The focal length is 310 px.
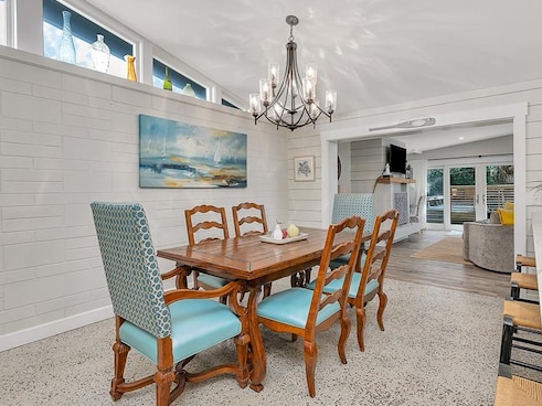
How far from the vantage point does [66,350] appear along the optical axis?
8.05 feet

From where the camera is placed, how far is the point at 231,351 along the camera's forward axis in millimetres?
2288

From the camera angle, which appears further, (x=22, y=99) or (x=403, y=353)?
(x=22, y=99)

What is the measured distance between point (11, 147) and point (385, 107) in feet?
12.7

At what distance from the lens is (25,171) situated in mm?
2619

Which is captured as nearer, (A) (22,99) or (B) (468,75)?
(A) (22,99)

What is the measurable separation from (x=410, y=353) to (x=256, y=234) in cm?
167

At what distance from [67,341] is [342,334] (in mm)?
2185

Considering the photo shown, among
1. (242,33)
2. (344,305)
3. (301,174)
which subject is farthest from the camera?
(301,174)

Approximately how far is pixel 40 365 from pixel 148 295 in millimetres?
1450

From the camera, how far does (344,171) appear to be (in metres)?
6.73

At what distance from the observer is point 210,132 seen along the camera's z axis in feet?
12.7

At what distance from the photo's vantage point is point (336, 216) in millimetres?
3459

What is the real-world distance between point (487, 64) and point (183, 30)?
2996 mm

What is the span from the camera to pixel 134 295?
1.56m

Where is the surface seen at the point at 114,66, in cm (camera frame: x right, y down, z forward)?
(-156, -137, 332)

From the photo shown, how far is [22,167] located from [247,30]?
222 cm

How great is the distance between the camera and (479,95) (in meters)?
3.34

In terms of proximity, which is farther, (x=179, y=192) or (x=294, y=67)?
(x=179, y=192)

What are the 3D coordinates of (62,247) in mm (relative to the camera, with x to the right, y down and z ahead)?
(-1770, 387, 2823)

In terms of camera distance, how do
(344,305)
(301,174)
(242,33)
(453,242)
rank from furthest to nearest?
1. (453,242)
2. (301,174)
3. (242,33)
4. (344,305)

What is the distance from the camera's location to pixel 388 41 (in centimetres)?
289

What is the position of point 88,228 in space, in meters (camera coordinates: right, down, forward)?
(-1.63, 0.24, 2.97)
